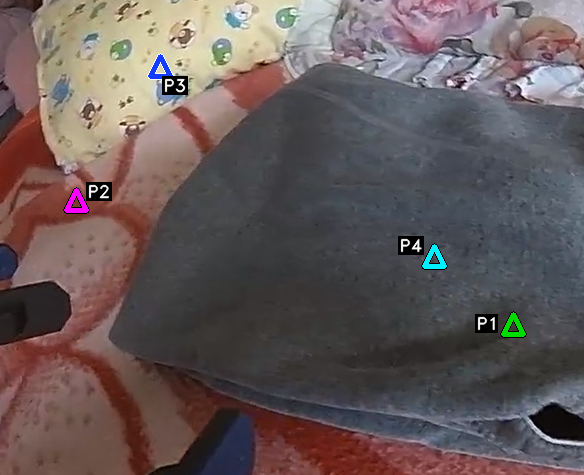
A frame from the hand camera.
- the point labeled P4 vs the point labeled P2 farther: the point labeled P2
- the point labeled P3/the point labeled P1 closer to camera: the point labeled P1
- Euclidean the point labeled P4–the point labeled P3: 41.1 cm
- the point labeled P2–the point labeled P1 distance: 48.2 cm
